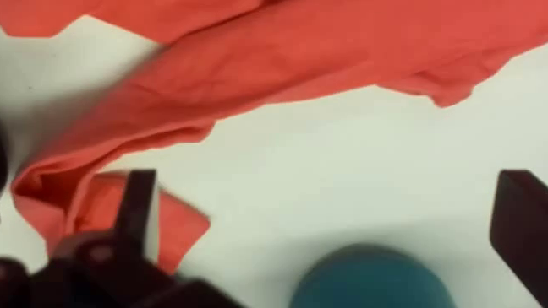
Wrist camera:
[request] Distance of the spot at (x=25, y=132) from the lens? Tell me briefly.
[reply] Around 0.359 m.
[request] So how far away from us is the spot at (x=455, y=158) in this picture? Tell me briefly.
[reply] Roughly 0.393 m.
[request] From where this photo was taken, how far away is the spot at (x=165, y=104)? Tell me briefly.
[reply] Roughly 0.315 m from the viewpoint.
